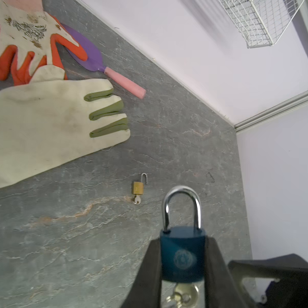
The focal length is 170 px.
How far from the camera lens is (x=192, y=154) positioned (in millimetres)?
547

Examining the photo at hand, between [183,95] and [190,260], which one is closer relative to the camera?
[190,260]

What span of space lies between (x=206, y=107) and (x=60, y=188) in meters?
0.57

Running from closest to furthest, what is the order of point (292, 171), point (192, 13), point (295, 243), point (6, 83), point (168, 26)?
point (6, 83), point (192, 13), point (168, 26), point (295, 243), point (292, 171)

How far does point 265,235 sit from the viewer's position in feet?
1.97

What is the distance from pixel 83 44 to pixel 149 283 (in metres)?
0.46

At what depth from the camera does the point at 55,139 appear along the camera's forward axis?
32.3 cm

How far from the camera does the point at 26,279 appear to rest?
0.26 metres

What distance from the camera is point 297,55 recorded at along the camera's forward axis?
0.51m

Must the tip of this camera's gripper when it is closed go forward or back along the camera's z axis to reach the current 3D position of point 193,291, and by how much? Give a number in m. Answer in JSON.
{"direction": "back", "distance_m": 0.033}

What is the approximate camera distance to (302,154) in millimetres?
587

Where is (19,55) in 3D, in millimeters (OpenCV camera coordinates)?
(-212, -149, 312)

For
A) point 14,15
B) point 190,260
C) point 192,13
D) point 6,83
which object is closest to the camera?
point 190,260

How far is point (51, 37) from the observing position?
0.35 meters

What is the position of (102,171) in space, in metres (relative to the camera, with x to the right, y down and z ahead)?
(-0.097, 0.032, 0.362)

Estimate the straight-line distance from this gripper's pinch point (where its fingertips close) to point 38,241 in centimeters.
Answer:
26.4

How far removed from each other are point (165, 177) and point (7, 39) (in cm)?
37.4

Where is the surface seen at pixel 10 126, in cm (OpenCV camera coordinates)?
(-20.8, -3.9, 29.0)

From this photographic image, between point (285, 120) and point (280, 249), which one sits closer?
point (280, 249)

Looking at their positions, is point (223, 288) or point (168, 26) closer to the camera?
point (223, 288)

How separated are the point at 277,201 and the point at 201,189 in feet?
1.11

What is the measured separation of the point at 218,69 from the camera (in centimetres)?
59.1

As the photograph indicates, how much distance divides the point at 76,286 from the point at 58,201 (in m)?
0.12

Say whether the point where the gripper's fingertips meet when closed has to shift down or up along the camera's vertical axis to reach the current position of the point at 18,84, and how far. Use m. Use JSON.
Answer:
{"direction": "up", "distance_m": 0.154}

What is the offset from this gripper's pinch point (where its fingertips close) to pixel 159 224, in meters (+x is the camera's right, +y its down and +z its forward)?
(0.003, 0.101, 0.309)

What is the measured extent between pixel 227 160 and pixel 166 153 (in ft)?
1.07

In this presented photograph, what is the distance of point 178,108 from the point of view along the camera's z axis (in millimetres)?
570
